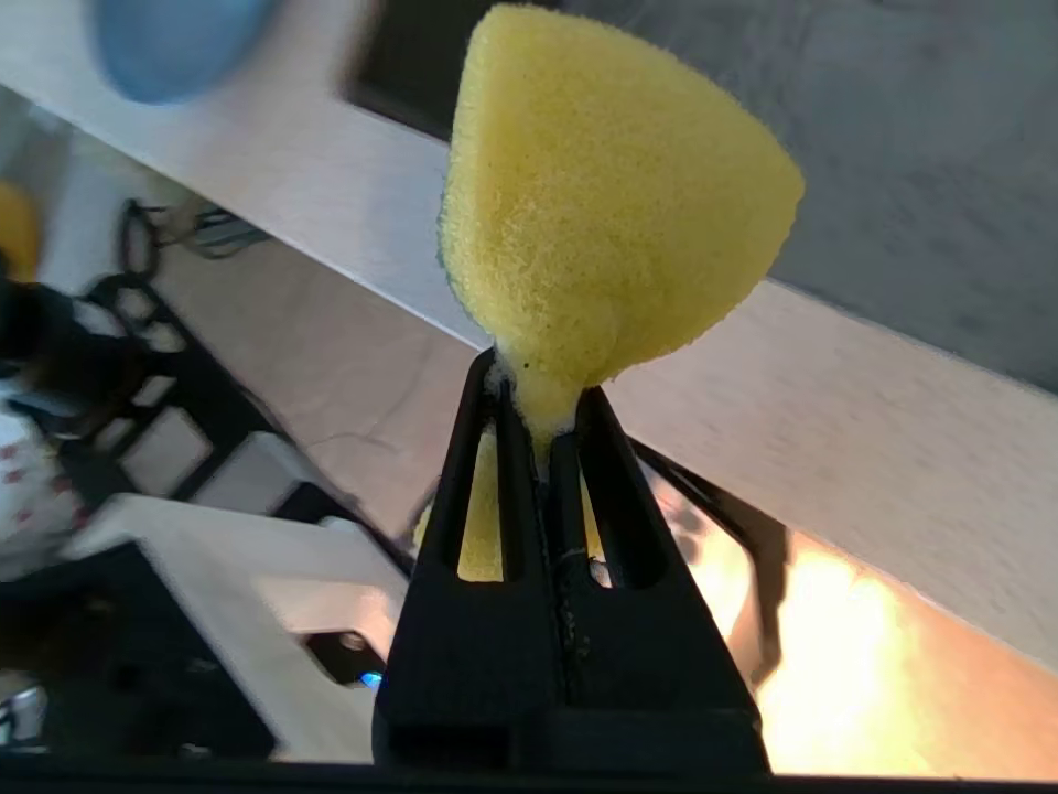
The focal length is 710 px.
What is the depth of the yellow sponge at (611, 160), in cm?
11.2
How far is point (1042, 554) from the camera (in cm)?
29.2
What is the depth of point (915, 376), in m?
0.31
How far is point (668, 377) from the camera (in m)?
0.37
